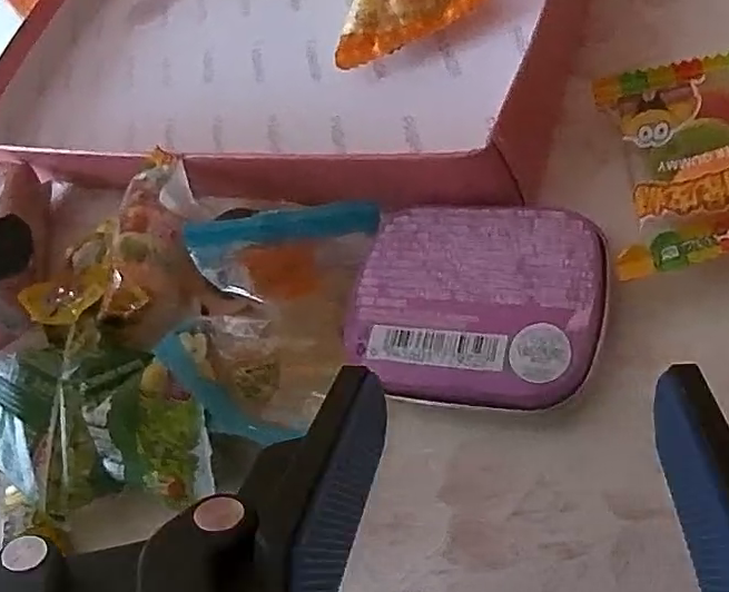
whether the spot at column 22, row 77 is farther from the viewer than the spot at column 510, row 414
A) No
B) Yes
B
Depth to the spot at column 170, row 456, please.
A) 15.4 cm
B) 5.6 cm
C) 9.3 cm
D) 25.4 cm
A
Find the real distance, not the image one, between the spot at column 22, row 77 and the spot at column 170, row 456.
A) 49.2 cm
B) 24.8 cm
B
